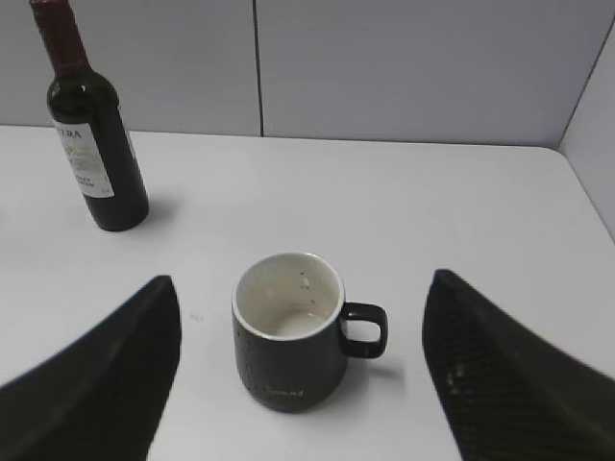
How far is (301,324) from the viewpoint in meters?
0.398

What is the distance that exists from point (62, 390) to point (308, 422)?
296 millimetres

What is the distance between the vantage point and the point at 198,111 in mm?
600

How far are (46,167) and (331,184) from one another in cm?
33.9

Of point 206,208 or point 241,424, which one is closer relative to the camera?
point 241,424

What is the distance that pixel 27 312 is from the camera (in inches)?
16.22

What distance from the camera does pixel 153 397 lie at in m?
0.102

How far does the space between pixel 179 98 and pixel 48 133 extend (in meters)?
0.185

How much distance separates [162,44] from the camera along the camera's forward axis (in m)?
0.547

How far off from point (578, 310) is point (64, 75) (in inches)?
18.74

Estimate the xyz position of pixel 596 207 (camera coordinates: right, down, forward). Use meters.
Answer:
(0.306, -0.006, 0.507)

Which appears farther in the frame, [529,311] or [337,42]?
[337,42]

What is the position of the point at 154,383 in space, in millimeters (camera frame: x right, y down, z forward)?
(-33, 37, 102)

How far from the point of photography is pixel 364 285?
1.416 feet

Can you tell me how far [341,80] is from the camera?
56.1 cm

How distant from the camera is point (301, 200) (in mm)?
522

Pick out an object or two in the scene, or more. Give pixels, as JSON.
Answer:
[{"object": "mug", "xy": [289, 336]}]

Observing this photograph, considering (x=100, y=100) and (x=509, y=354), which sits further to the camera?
(x=100, y=100)
